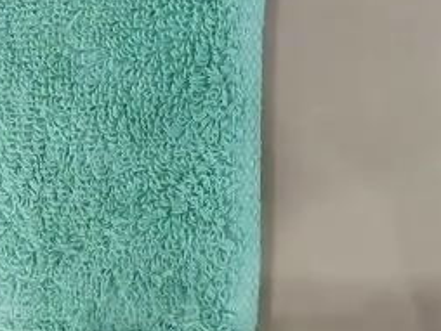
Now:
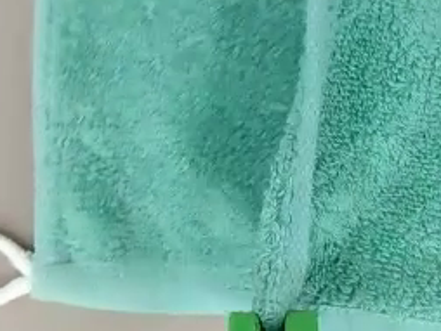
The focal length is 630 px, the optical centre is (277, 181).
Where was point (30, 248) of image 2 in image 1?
out of view
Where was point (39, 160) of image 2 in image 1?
out of view
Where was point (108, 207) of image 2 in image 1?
out of view
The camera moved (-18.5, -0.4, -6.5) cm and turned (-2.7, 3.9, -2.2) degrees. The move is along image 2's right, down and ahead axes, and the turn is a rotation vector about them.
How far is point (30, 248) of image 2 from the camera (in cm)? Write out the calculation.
Match in image 1: out of view, so can't triangulate
Depth by eye: about 19.5 cm
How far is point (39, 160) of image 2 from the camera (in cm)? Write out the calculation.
Match in image 1: out of view, so can't triangulate
Depth by eye: about 18.5 cm
